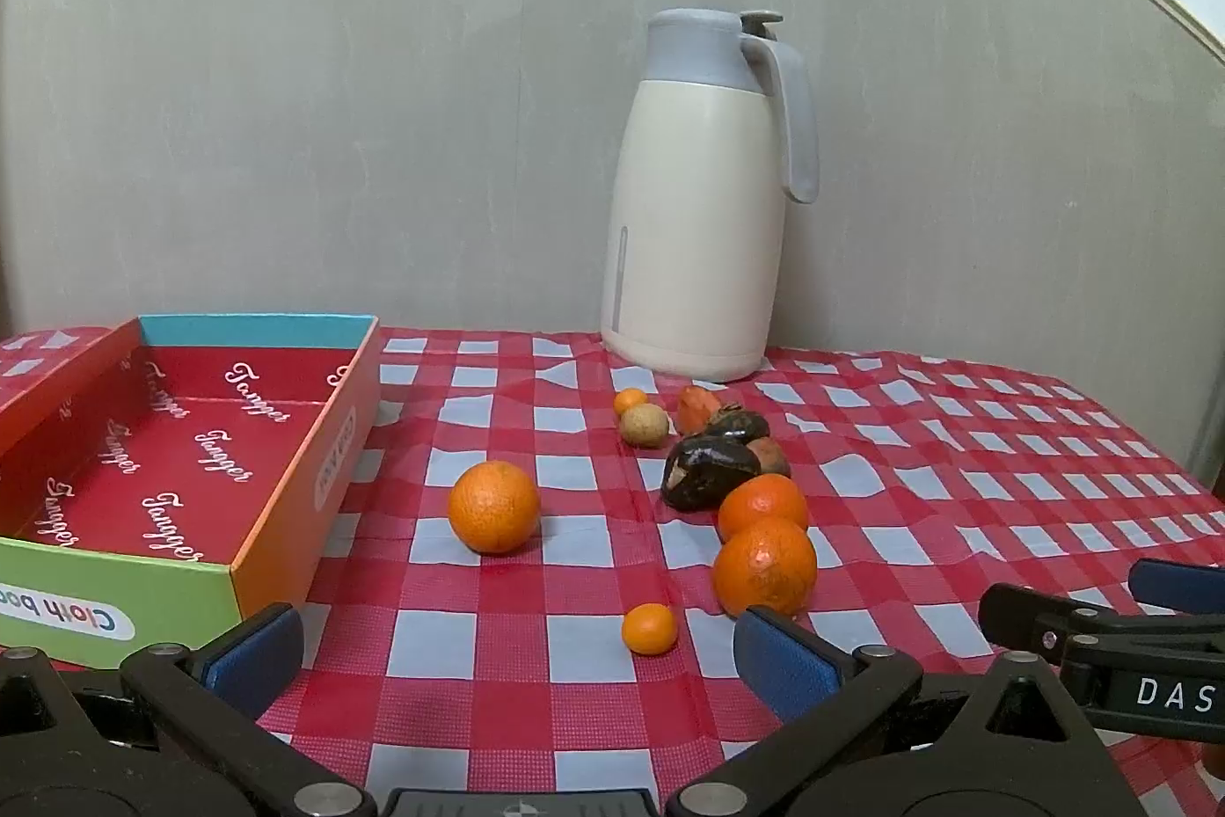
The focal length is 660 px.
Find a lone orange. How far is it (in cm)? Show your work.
Pixel: (493, 506)
Edge pixels: (493, 460), (493, 555)
Apparent span = 555 − 460 = 95 px
True span ≈ 3.9 cm
Depth = focal length × true span ÷ apparent span = 660 × 3.9 ÷ 95 = 27.1 cm
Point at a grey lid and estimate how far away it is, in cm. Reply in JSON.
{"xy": [695, 50], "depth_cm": 36.7}
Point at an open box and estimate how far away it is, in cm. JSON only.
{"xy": [83, 588], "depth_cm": 17.0}
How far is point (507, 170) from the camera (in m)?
0.529
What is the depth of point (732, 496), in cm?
27.4
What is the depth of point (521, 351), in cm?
49.5
